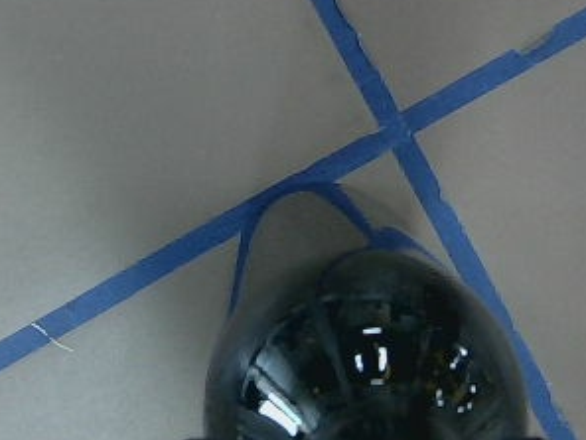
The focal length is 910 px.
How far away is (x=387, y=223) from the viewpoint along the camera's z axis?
352mm

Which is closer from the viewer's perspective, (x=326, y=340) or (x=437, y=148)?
(x=326, y=340)

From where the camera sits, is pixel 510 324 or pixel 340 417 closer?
pixel 340 417

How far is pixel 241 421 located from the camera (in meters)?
0.198

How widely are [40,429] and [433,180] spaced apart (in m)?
0.179

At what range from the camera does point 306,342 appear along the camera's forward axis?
196mm

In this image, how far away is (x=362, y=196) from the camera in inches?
13.79

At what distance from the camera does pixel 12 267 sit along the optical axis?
1.144 feet

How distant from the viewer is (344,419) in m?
0.182

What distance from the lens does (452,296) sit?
0.207m

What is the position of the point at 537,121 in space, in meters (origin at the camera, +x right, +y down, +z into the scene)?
(0.094, -0.038, 0.349)

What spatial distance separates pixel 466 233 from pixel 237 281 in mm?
90

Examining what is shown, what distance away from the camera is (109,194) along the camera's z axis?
34.6cm

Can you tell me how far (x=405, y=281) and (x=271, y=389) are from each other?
0.124ft

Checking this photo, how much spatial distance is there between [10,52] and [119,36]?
0.133ft

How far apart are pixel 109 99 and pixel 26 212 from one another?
5.3 centimetres

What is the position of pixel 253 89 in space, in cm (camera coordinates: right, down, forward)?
(-1.5, -4.9, 34.2)

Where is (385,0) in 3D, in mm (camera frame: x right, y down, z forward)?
(35, -82, 339)

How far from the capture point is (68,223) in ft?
1.138

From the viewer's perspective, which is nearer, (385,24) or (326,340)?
(326,340)

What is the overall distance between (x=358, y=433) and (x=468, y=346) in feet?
0.121
